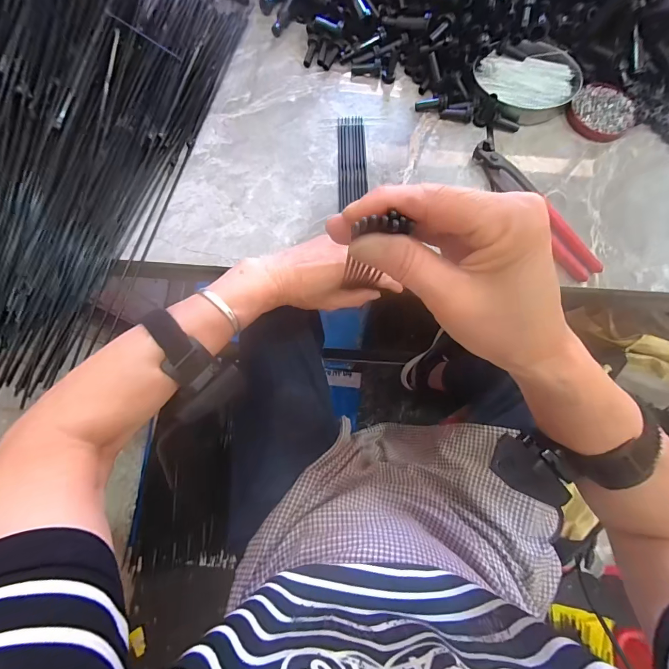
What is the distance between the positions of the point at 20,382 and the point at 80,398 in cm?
15.7

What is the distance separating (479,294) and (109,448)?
28.3cm

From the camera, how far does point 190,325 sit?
0.955ft

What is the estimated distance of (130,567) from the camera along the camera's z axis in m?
0.885

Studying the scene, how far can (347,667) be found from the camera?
0.702ft

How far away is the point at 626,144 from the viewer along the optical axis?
0.438 m

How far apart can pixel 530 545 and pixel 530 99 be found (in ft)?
1.831

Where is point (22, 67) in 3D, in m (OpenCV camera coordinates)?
(-0.321, -0.275, 0.358)

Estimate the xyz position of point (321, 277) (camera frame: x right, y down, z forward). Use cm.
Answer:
(-1.2, -5.6, 33.9)

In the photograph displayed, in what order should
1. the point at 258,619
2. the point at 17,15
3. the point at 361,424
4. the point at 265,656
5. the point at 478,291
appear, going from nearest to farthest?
1. the point at 478,291
2. the point at 265,656
3. the point at 258,619
4. the point at 17,15
5. the point at 361,424

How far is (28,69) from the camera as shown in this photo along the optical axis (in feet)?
1.180

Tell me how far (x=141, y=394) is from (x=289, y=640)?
20.3cm

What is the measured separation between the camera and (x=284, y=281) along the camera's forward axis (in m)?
0.332

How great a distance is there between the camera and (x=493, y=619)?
26.5 centimetres

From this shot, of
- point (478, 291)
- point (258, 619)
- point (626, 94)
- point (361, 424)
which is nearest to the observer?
point (478, 291)

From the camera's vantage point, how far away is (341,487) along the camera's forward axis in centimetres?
48.1

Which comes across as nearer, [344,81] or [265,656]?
[265,656]

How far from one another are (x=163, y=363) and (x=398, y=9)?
0.525 meters

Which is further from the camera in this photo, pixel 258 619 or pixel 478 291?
pixel 258 619

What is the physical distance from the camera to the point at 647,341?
0.518 meters

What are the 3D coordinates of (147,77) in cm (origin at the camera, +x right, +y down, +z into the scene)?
(-21.6, -29.7, 40.2)

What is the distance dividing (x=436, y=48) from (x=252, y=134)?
25.2 centimetres

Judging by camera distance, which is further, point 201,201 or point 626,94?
point 626,94
